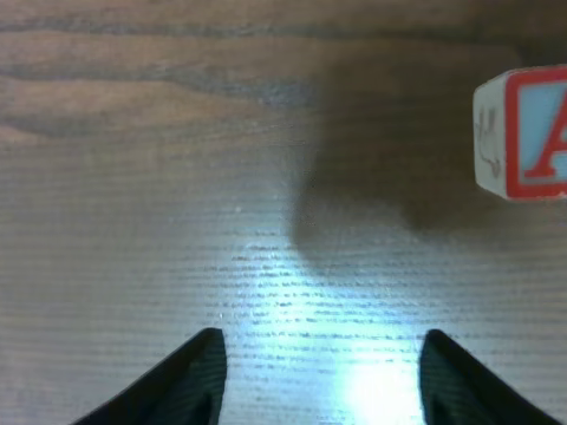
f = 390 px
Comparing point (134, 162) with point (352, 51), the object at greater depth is point (134, 162).
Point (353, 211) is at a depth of 12.7 cm.
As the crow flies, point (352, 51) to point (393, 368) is 10.9 cm.
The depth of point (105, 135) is 14.4 cm.
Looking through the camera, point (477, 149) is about 11.0 cm away.
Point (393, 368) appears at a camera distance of 13.3 cm.
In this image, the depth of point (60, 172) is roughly 15.1 cm.
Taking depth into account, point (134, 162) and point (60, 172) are 3.1 cm apart.
